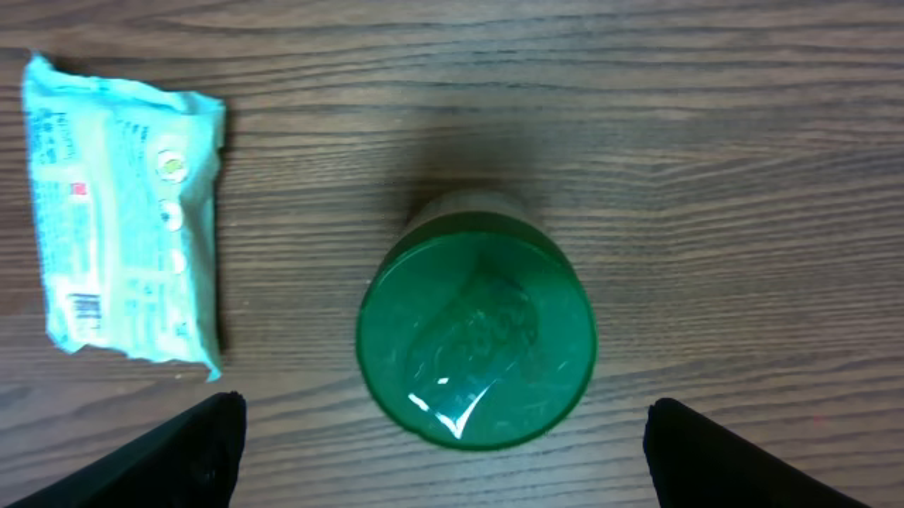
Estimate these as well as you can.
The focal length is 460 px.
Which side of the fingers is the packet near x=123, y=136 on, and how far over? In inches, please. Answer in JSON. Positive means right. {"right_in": -4.9}
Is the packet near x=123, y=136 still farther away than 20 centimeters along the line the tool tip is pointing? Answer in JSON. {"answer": false}
